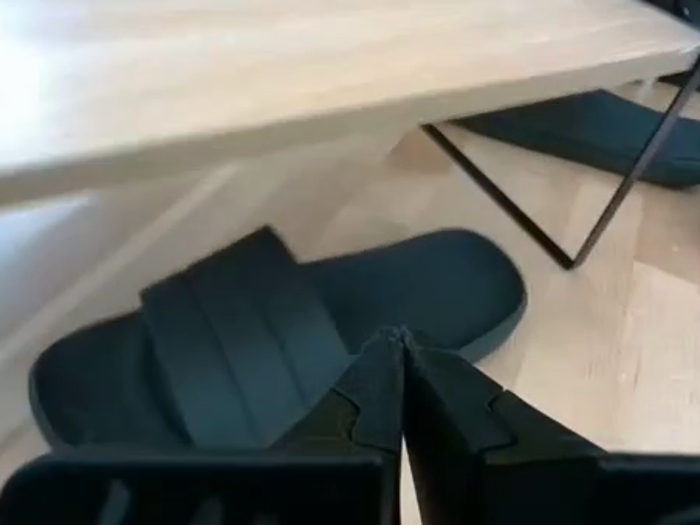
Query: Camera-to-spot at pixel <34, 322> range?
Result: 25.5cm.
Query: How far off is the spot at pixel <553, 339> from the spot at pixel <291, 240>?
Result: 17.5cm.
Query: Estimate the real-world distance between the spot at pixel <350, 343> and the spot at pixel <233, 155>.
Result: 11.7cm.
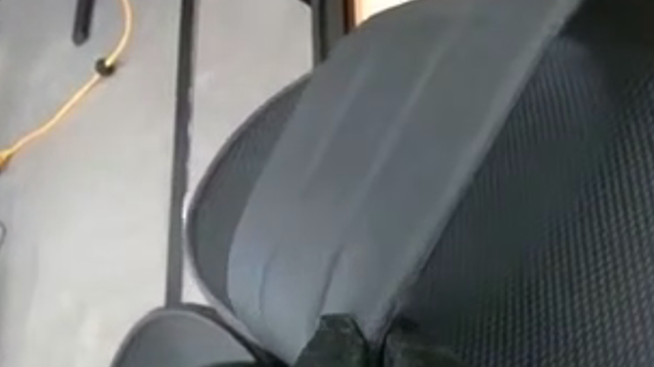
Query: Camera-to-spot at pixel <91, 98> range?
Result: 255.2cm.
Query: How far off is the spot at pixel <117, 24> from the spot at pixel <592, 273>?
Result: 264.0cm.
Query: Estimate the real-world distance between the spot at pixel <115, 229> and the spot at pixel <91, 98>.
Result: 60.3cm.
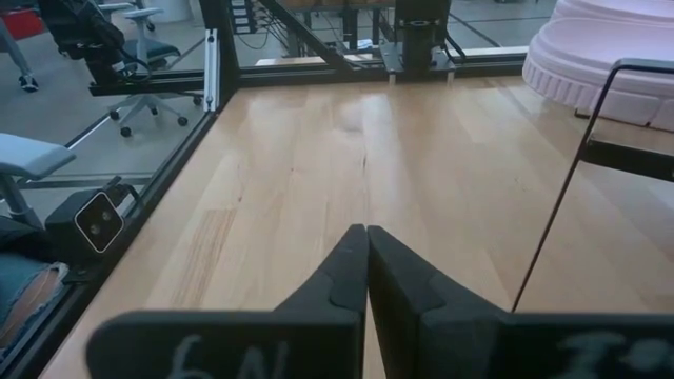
Query: Camera-to-spot at pixel <115, 45> range?
Result: 65.5cm.
Query: How far off is the spot at pixel <401, 168> from the spot at pixel <404, 24>?
Result: 33.3cm.
Query: Estimate the real-world distance between the spot at pixel <235, 96> and the spot at pixel <361, 214>.
Result: 40.9cm.
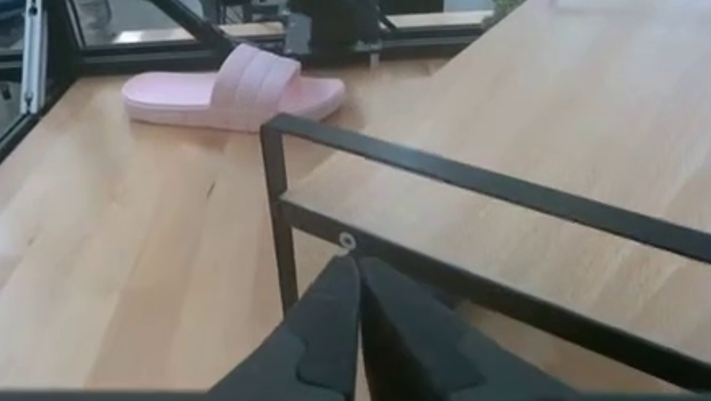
Query: Camera-to-spot at pixel <362, 234> range?
Result: 19.5cm.
Query: How far off is the spot at pixel <128, 15> from the spot at pixel <399, 30>?
Result: 40.1cm.
Query: Estimate the real-world distance between the spot at pixel <636, 170> and the spot at pixel <362, 234>.
Result: 11.6cm.
